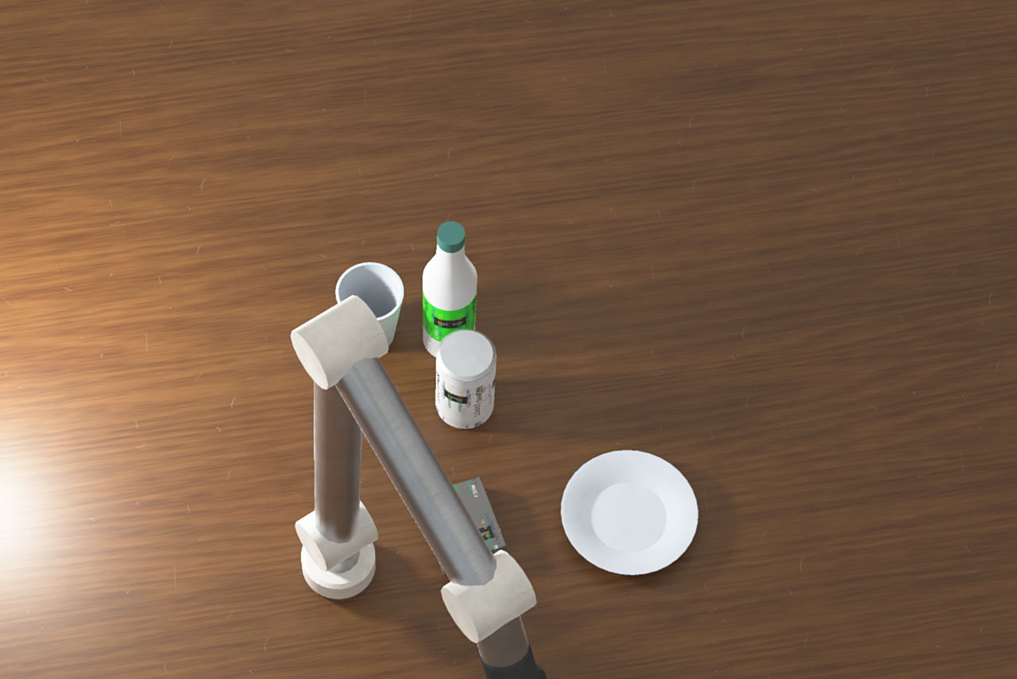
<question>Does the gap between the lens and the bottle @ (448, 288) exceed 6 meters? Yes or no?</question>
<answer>no</answer>
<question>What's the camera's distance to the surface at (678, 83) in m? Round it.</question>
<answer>3.2 meters</answer>
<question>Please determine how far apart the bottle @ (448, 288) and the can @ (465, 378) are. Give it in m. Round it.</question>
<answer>0.1 meters</answer>
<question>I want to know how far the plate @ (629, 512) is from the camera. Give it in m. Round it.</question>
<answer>2.9 meters</answer>
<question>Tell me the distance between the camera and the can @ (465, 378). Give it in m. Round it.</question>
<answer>2.8 meters</answer>
